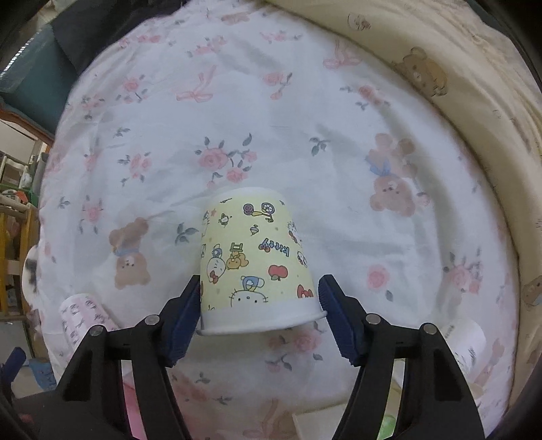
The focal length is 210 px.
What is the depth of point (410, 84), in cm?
14.7
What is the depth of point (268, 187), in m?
0.159
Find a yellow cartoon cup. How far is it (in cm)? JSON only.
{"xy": [254, 261], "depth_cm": 8.6}
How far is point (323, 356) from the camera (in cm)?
13.1
